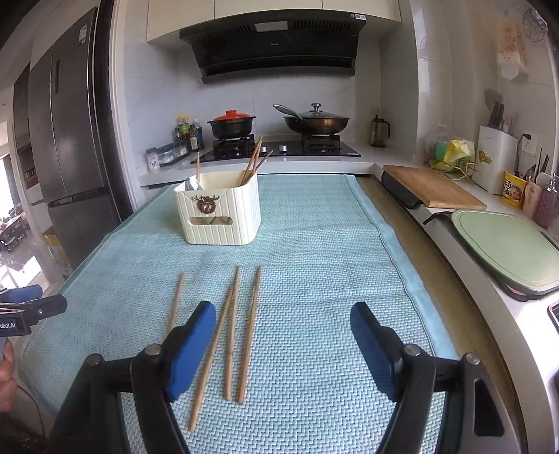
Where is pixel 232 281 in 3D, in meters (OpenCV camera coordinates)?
(-0.079, 0.091, 0.370)

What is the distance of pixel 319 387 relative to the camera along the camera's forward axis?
0.20 meters

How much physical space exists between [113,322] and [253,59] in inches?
52.02

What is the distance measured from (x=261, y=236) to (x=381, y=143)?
3.511ft

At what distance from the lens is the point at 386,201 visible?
25.15 inches

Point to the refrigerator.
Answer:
(69, 108)

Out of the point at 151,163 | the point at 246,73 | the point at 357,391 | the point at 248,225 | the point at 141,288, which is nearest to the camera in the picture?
the point at 357,391

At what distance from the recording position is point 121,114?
2.361 ft

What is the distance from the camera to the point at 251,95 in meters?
1.23

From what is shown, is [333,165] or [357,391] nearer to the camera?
[357,391]

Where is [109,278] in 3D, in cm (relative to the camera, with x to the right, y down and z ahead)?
(-37.0, 10.5, 38.2)

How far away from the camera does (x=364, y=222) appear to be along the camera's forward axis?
0.53 m

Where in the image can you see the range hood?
(271, 42)

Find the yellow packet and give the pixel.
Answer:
(514,189)

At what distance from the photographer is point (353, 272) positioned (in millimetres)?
376

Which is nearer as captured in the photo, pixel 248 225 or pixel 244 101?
pixel 248 225

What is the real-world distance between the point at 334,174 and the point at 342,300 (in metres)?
0.63

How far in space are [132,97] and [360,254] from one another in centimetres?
113.0

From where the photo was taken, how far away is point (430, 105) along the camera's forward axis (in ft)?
2.40

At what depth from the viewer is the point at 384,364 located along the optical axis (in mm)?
65
